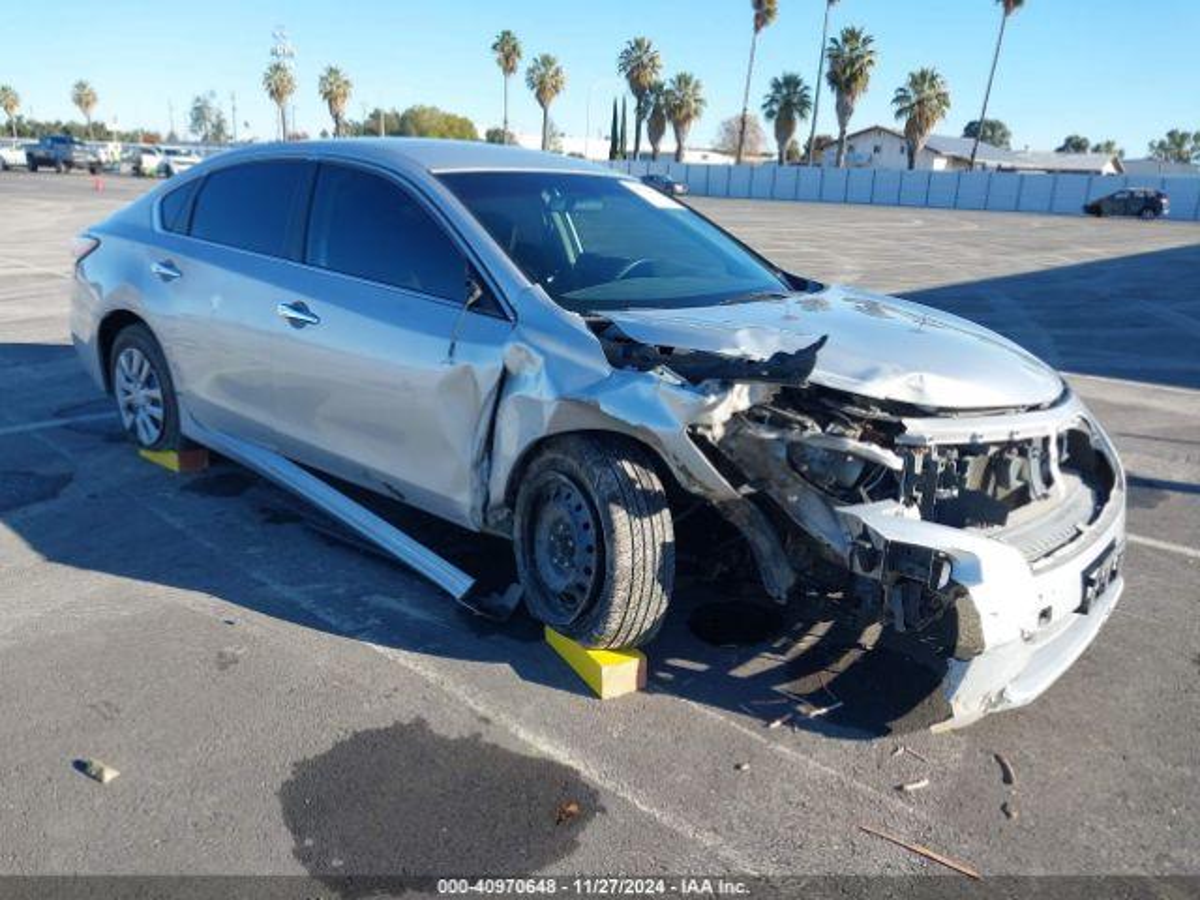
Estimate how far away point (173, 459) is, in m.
5.502
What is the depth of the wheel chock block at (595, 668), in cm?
339.6
